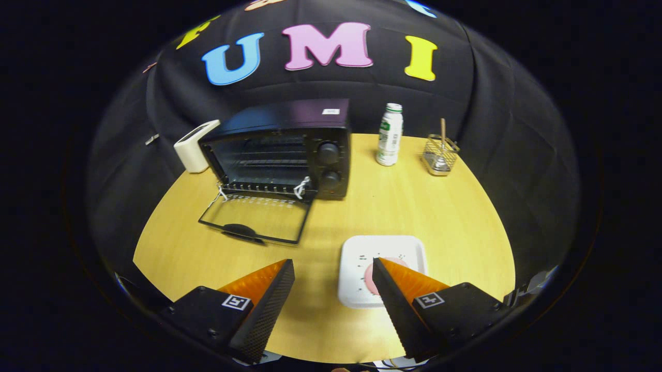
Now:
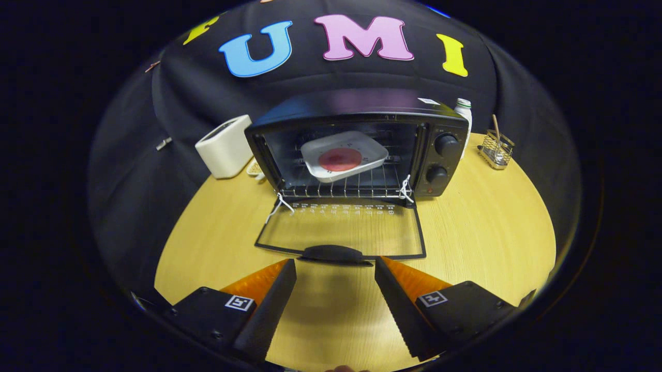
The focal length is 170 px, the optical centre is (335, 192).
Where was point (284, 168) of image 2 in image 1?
[229, 168]
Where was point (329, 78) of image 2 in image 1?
[290, 86]
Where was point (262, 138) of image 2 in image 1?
[209, 147]
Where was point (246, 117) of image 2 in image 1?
[217, 121]
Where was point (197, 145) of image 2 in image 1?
[175, 145]
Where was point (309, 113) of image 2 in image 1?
[233, 131]
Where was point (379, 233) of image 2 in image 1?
[284, 222]
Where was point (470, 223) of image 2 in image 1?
[373, 223]
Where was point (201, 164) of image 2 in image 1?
[178, 160]
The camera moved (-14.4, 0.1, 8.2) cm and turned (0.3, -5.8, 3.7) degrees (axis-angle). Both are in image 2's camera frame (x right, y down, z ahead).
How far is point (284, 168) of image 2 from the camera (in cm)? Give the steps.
In image 1: (229, 168)
Lens distortion: too large to triangulate
Estimated depth ≈ 33.0 cm
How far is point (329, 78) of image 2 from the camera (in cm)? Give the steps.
In image 1: (290, 86)
Lens distortion: too large to triangulate
Estimated depth ≈ 49.7 cm
